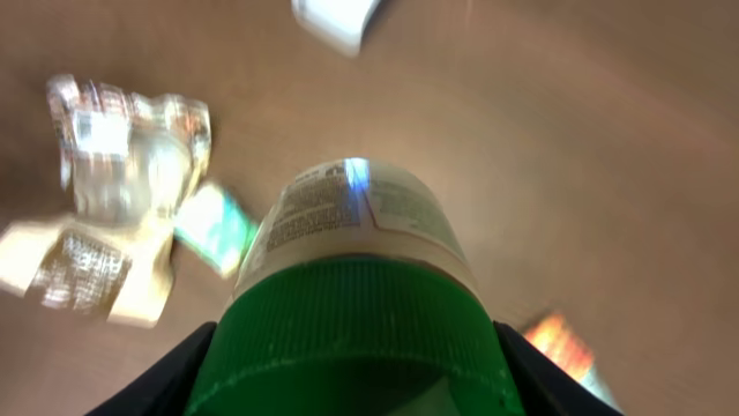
* **lens-to-point at (64,366) distance (centimeters):** 38
* **direct distance the white-labelled jar located at (352,232)–the point at (721,310) (centimeters):** 47
* **farther one between the point at (50,27) and the white-labelled jar located at (352,232):** point at (50,27)
* **the point at (579,362) depth from viewpoint (centimeters):** 35
* **range to the point at (721,310) (centimeters):** 37
